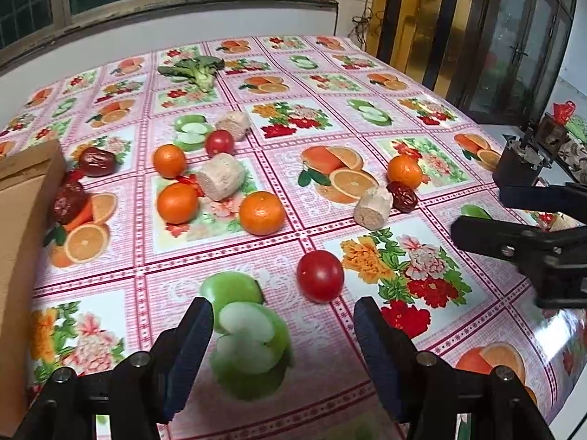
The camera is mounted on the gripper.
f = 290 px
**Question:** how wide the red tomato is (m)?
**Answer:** 0.029 meters.

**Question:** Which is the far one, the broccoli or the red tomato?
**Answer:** The broccoli.

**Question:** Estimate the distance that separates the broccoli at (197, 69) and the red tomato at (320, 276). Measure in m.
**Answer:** 0.414 meters.

